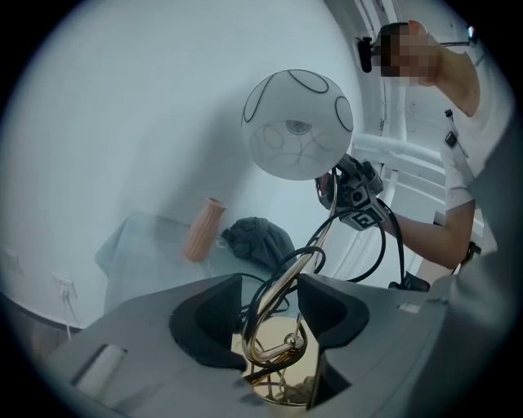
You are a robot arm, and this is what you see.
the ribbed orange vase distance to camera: 20.6 centimeters
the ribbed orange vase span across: 4.8 centimeters
